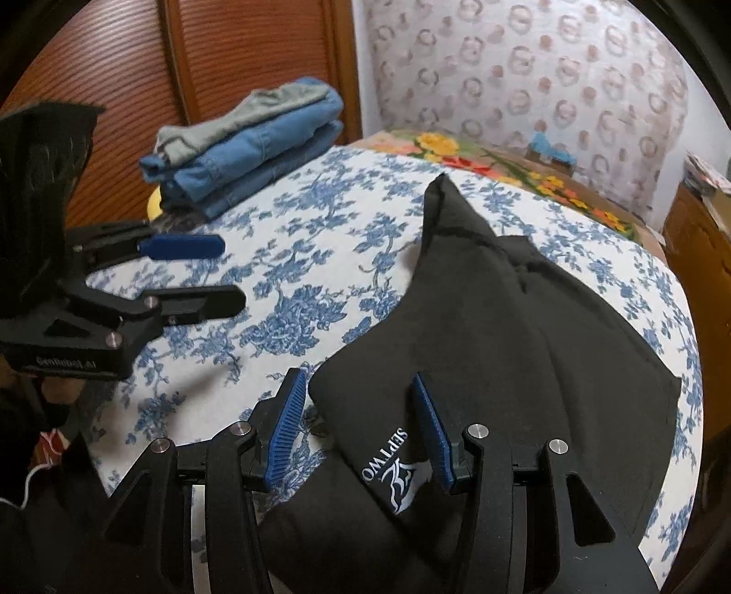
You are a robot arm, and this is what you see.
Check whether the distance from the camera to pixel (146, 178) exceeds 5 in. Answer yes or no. Yes.
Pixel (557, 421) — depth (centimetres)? Approx. 9.7 cm.
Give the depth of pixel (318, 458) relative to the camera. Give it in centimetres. Approx. 12.4 cm.
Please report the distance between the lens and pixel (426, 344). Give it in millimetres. Approx. 132 mm.
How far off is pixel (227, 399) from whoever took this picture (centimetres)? Approx. 14.7 cm.
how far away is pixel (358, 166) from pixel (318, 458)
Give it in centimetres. Approx. 32.8 cm.
